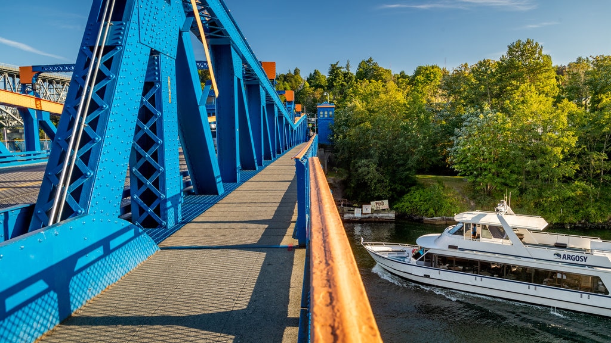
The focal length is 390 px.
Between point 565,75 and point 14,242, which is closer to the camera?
point 14,242

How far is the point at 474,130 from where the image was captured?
32.9m

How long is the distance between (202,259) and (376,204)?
1188 inches

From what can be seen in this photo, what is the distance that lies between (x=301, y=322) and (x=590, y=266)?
645 inches

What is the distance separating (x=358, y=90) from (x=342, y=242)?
7248 cm

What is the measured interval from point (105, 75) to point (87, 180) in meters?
1.20

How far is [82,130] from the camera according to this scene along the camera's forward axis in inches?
146

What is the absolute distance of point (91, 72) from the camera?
397cm

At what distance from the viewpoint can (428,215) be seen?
3266 cm

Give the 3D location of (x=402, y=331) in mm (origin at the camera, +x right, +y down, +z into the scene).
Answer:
(3538, 5868, 14070)

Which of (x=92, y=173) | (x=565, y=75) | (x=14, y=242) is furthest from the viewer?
(x=565, y=75)

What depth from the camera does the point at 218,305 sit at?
3.17 metres

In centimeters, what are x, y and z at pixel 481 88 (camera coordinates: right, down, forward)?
(1819, -859, 3978)

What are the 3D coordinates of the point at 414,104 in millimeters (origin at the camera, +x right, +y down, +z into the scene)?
(13232, -8112, 46594)

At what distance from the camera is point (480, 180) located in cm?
3256

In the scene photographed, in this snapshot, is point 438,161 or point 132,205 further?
point 438,161

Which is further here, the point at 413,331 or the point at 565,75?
the point at 565,75

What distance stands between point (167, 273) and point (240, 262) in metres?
0.77

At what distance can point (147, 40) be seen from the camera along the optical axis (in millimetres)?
4766

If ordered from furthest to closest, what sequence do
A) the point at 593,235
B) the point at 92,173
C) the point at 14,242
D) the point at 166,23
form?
the point at 593,235 > the point at 166,23 > the point at 92,173 > the point at 14,242

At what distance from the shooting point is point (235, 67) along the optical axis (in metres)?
10.8

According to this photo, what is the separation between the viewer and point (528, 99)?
32969 mm

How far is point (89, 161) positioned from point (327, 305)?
3541 millimetres
